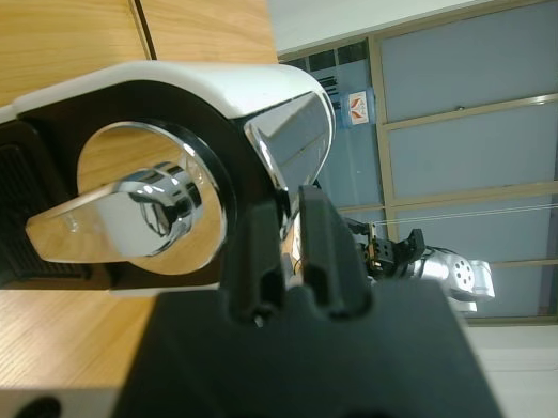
### For this image, determine the depth of the spot at pixel (387,41). Answer in m. No need to be exact. Format: JSON
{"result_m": 2.1}

### Q: distance between the spot at pixel (416,86) and the spot at pixel (478,106) (m)? No need to be exact. Format: JSON
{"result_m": 0.4}

### In three-dimensional space, how far apart are the spot at pixel (478,226) and the spot at pixel (204,241) (m)? No need to be exact. Format: JSON
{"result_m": 2.7}

### distance camera the spot at pixel (121,195)
Answer in m. No need to be exact. Format: JSON
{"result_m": 0.1}

### Depth check: which is nearer the camera, the spot at pixel (204,241) or the spot at pixel (416,86)? Format: JSON
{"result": "spot at pixel (204,241)"}

### Depth ordering question: the spot at pixel (478,226) in front of the spot at pixel (274,104) relative to the camera? Format: JSON
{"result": false}

